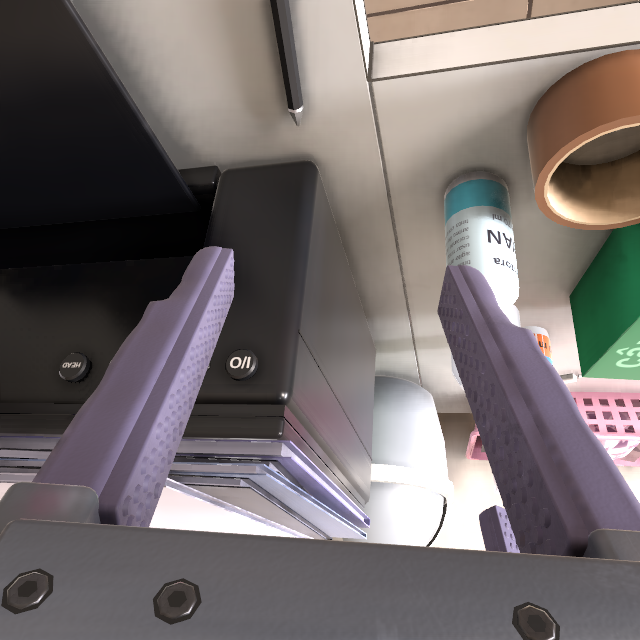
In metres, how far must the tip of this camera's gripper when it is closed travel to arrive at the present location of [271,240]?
0.135

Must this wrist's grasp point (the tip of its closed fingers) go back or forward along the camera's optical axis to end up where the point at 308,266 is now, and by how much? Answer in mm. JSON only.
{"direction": "forward", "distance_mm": 124}

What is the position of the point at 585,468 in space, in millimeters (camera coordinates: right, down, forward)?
(45, 25, 89)

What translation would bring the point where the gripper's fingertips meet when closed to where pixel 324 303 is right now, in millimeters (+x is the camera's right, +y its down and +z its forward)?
(-3, 2, 158)

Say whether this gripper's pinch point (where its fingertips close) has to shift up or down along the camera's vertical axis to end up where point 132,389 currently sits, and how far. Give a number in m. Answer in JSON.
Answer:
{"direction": "down", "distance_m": 0.025}

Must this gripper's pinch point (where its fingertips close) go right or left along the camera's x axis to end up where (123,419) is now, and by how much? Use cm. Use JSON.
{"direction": "left", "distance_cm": 3.9}

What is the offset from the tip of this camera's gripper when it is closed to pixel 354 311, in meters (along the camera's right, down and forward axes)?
(0.022, 0.006, 0.259)

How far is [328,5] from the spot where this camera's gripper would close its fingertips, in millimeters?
150

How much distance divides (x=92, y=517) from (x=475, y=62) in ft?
0.875

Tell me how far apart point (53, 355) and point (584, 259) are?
0.361 m

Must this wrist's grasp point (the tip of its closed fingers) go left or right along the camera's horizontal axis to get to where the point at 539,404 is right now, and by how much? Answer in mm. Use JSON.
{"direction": "right", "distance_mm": 37}

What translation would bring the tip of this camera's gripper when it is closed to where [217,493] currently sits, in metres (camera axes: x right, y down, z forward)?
(-0.056, 0.098, 0.094)

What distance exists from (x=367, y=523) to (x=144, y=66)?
0.353 m

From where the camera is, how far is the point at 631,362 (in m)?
0.372

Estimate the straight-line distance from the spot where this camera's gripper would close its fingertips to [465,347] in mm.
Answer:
50

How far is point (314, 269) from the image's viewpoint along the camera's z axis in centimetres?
30.4

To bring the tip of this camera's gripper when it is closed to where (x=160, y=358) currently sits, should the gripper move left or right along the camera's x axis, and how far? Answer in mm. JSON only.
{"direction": "left", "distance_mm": 38}

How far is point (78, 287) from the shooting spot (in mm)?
311

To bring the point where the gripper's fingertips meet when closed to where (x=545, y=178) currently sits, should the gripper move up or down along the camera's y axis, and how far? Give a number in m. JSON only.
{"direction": "up", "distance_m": 0.058}

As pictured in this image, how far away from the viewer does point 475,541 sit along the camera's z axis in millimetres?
666
